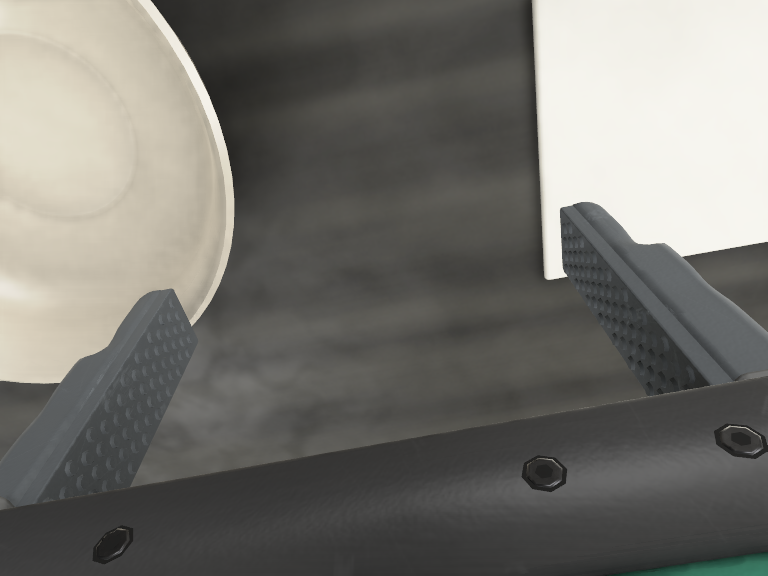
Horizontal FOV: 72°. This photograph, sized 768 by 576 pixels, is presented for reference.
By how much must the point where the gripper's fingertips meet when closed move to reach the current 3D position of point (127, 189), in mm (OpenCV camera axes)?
(-89, -33, 39)

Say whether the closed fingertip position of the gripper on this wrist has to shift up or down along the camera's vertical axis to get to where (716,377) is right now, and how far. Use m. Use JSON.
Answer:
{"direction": "down", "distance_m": 0.017}

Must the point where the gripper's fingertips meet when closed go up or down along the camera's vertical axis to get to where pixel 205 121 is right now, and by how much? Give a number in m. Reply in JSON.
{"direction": "up", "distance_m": 0.041}

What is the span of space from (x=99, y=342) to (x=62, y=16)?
105 mm

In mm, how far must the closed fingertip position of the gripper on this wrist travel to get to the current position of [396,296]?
74

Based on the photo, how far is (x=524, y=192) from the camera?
20.3 cm

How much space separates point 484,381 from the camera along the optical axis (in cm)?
25.2

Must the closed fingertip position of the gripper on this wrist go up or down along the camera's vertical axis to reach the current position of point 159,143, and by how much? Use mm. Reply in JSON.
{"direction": "up", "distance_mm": 46}

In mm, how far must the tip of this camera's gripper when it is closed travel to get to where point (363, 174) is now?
60

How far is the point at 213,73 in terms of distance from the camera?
17.8 centimetres

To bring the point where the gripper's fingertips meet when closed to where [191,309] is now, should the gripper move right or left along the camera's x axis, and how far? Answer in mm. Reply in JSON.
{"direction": "left", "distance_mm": 57}

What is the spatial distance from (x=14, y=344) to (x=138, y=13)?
0.400 ft

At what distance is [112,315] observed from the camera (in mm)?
194

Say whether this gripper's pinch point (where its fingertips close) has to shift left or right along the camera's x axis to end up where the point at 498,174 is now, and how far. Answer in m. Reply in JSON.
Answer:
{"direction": "right", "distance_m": 0.048}

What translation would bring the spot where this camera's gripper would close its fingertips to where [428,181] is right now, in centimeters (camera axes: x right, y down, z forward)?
(2.2, -3.8, 4.7)

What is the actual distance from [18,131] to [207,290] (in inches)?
3.58

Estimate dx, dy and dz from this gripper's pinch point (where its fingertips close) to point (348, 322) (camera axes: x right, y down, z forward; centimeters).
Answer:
(-1.1, 1.8, 8.0)

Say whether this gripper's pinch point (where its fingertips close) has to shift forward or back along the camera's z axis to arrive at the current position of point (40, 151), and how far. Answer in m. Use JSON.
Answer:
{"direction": "forward", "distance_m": 0.031}

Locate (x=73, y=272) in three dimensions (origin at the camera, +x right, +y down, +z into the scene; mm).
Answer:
(-118, -6, 200)

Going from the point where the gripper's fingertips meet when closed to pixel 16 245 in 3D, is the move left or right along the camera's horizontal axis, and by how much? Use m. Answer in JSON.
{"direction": "left", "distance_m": 0.133}
